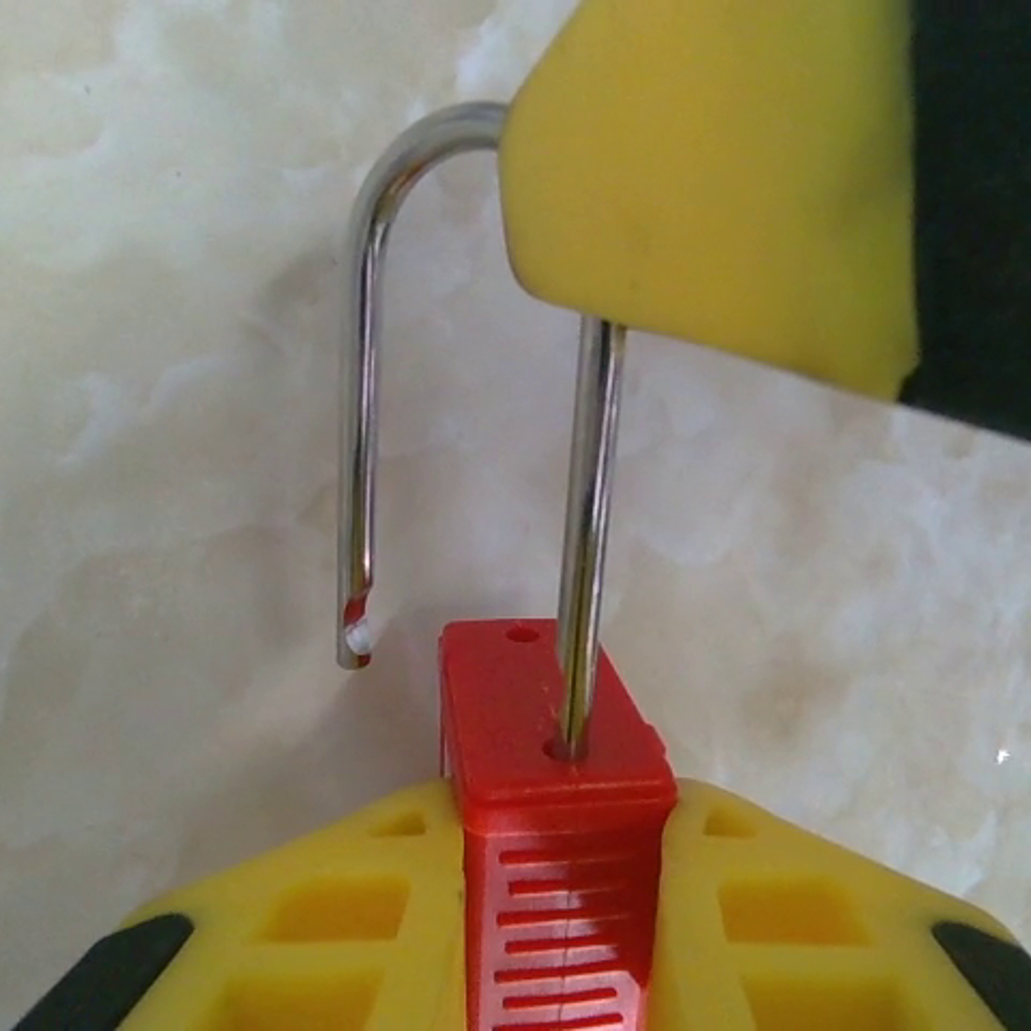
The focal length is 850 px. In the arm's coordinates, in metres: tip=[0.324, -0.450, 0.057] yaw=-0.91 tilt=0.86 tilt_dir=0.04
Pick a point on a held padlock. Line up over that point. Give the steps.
Held padlock: at (550, 718)
Where the gripper would land: (419, 798)
Offset right in the picture: about -0.006 m (as if seen from straight overhead; perspective puts the point's pixel right of the landing spot)
Offset up in the picture: about 0.012 m
Picture right, in the arm's axes = (cos(yaw), sin(yaw)) = (cos(-0.91), sin(-0.91)) = (0.614, -0.790)
Picture up, in the arm's axes = (-sin(yaw), cos(yaw)) = (0.790, 0.614)
Move = offset right * picture right + offset up * picture up = -0.006 * (0.614, -0.790) + 0.012 * (0.790, 0.614) = (0.006, 0.012) m
Goal = tip + move = (0.324, -0.450) + (0.006, 0.012) = (0.330, -0.438) m
Length of the move = sqrt(0.006^2 + 0.012^2) = 0.013 m
Lined up before moving (within 0.02 m)? 0.013 < 0.02, so yes
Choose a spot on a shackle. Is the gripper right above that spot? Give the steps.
Shackle: at (366, 387)
Where the gripper would land: (419, 798)
Offset right in the picture: about -0.019 m
Offset up in the picture: about 0.053 m
Picture right, in the arm's axes = (cos(yaw), sin(yaw)) = (cos(-0.91), sin(-0.91)) = (0.614, -0.790)
Picture up, in the arm's axes = (-sin(yaw), cos(yaw)) = (0.790, 0.614)
Move = offset right * picture right + offset up * picture up = -0.019 * (0.614, -0.790) + 0.053 * (0.790, 0.614) = (0.030, 0.048) m
Goal = tip + move = (0.324, -0.450) + (0.030, 0.048) = (0.354, -0.402) m
Length of the move = sqrt(0.030^2 + 0.048^2) = 0.057 m
Lined up (within 0.02 m)? 0.057 >= 0.02, so no
